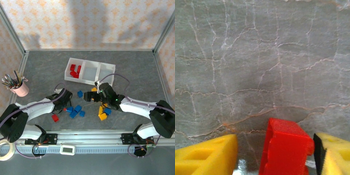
Question: Tell me the sideways offset of the red lego at (286, 145) relative to the end effector.
Answer: right by 6 millimetres

